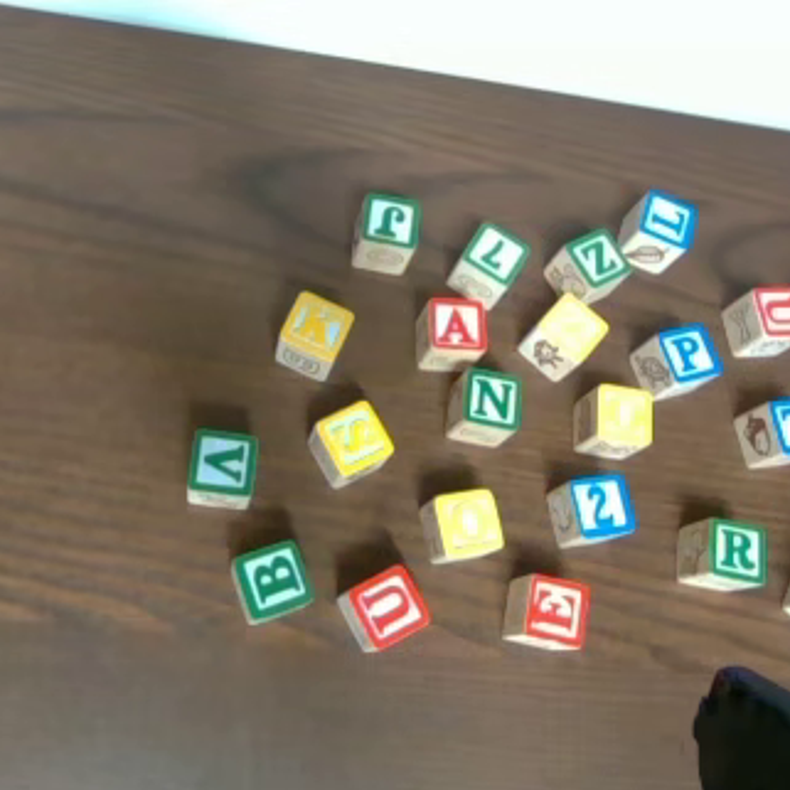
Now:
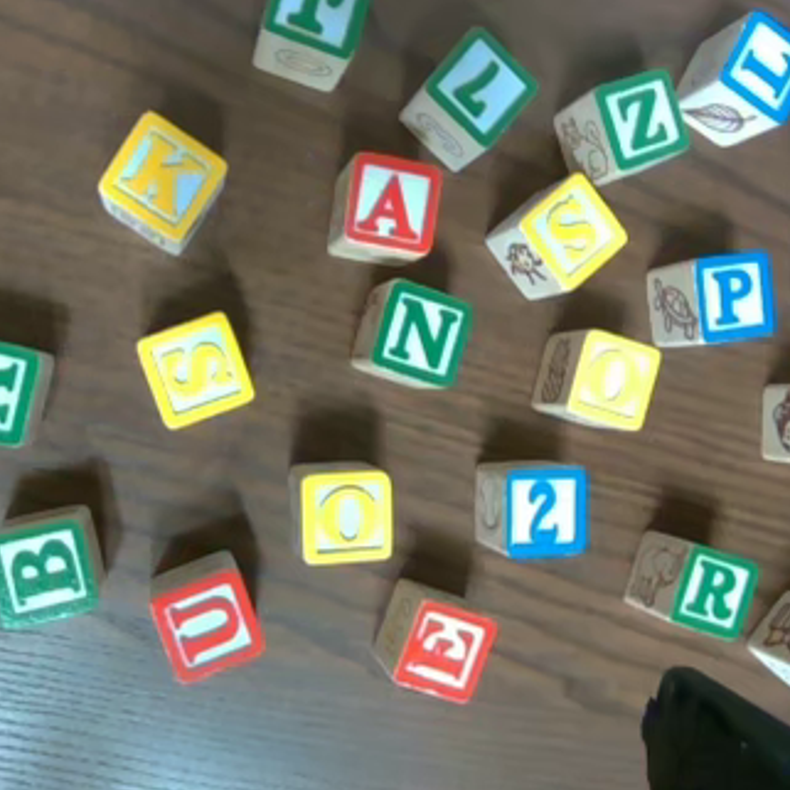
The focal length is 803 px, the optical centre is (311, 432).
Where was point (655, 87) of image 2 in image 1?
[602, 239]
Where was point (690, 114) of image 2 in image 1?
[629, 256]
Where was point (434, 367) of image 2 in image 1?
[505, 419]
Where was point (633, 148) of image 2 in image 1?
[598, 274]
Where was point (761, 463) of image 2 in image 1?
[748, 472]
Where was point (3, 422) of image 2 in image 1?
[239, 481]
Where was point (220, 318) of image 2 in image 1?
[364, 404]
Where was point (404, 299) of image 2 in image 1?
[477, 379]
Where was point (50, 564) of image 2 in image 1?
[278, 573]
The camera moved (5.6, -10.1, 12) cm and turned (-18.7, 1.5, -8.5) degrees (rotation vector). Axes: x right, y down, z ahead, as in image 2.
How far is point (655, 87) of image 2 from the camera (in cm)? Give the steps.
Same point in image 1: (602, 239)
Lens distortion: small
Without the rotation = (602, 239) rotated by (18.7, -1.5, 8.5) degrees = (666, -16)
Parallax in y = -16 - 87 = -103 px
Pixels from centre = -16 - 432 = -448 px
Depth = (focal length · move down - pixels from centre · move ahead) / parallax = (803 · (-10.1) - (-448) · 12) / (-103) = (-8110.3 - (-5376)) / (-103) = -2734.3 / (-103) = 26.5 cm
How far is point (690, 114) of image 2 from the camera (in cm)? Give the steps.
Same point in image 1: (629, 256)
Lens distortion: small
Without the rotation = (629, 256) rotated by (18.7, -1.5, 8.5) degrees = (689, 11)
Parallax in y = 11 - 114 = -103 px
Pixels from centre = 11 - 432 = -421 px
Depth = (focal length · move down - pixels from centre · move ahead) / parallax = (803 · (-10.1) - (-421) · 12) / (-103) = (-8110.3 - (-5052)) / (-103) = -3058.3 / (-103) = 29.7 cm
